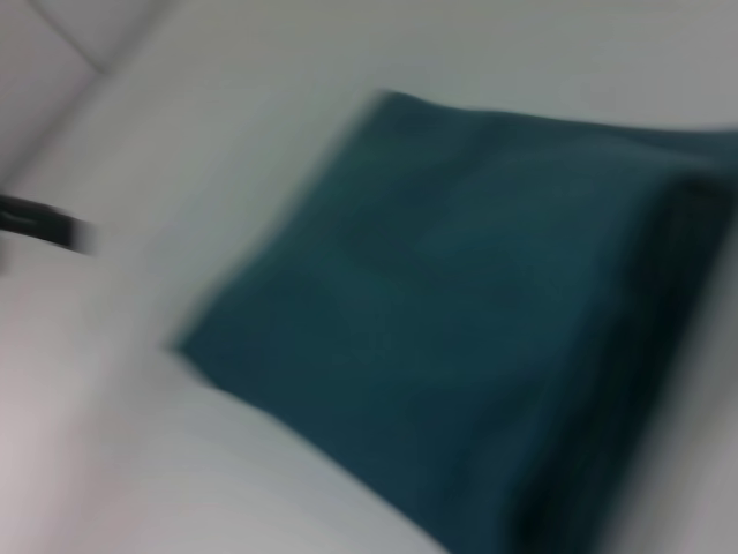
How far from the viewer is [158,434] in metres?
0.458

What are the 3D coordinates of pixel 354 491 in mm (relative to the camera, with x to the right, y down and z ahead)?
(-11, 107, 355)

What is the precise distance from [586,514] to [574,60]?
293 mm

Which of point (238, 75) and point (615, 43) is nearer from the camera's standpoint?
point (615, 43)

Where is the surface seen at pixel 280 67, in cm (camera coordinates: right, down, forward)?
(-8.8, -19.6, 65.0)

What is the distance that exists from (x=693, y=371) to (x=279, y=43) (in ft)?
1.684

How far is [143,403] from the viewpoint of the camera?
481 millimetres

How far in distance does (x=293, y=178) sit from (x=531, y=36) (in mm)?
202

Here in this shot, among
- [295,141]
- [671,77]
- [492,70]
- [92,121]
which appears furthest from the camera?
[92,121]

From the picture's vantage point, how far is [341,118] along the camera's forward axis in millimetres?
555

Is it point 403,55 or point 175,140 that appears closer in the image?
point 403,55

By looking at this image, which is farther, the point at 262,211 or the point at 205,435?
the point at 262,211

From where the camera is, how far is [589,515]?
11.54 inches

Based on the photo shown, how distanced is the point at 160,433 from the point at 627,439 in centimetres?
29.4

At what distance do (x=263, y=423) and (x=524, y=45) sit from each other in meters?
0.310

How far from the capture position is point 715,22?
415 millimetres

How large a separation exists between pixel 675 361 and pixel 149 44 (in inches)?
28.33

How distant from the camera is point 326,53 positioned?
2.037ft

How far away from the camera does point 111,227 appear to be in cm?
64.2

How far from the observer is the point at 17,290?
64.6cm

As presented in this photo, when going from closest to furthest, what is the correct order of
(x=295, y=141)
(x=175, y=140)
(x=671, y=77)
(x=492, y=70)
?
(x=671, y=77) < (x=492, y=70) < (x=295, y=141) < (x=175, y=140)

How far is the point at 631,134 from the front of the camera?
399 millimetres

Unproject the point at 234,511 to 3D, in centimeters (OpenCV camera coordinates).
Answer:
(-7.9, 12.9, 39.1)
